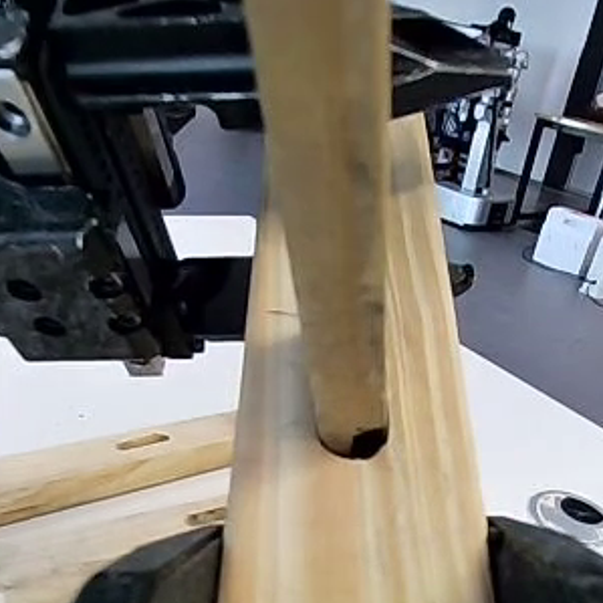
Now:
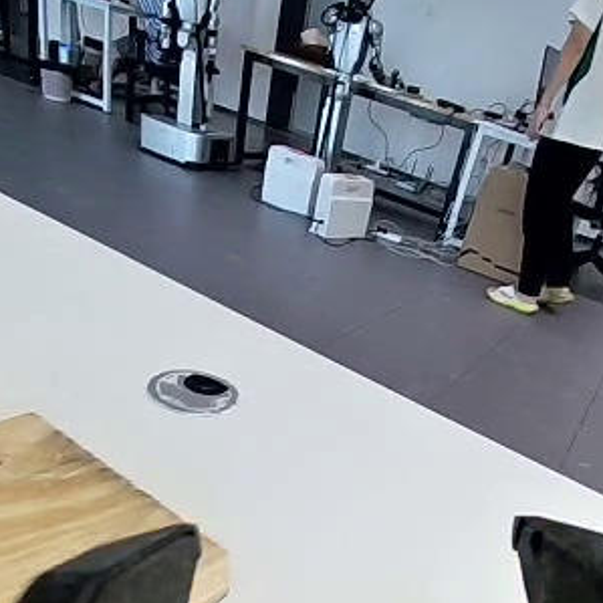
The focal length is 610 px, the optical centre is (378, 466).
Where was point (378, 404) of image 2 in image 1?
out of view
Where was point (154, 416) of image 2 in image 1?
hidden
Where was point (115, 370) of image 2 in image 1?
[498, 485]
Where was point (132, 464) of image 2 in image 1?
hidden
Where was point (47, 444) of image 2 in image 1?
hidden
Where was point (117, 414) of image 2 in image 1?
hidden
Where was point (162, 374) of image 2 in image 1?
[538, 494]
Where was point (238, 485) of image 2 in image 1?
out of view
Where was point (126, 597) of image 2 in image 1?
on the gripper
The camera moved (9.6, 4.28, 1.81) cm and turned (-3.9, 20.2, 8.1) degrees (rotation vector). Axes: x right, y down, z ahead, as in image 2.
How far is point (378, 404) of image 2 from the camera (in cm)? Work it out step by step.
Match in image 1: out of view, so can't triangulate
Depth by eye ~ 40.4 cm
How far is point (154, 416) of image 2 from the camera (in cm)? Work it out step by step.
Match in image 1: hidden, so can't triangulate
Depth by eye ~ 34.0 cm
